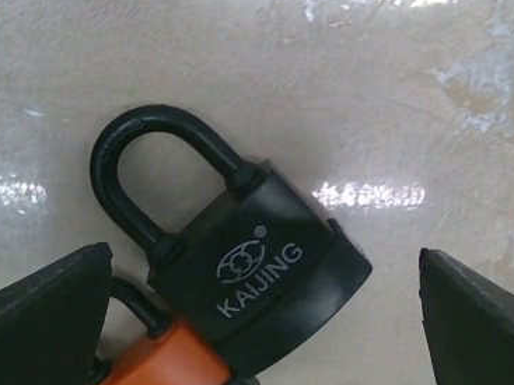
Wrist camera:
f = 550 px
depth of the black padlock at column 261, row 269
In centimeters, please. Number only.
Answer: 16.5
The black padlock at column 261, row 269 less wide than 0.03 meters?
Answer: no
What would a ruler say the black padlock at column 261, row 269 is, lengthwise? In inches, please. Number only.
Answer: 3.5
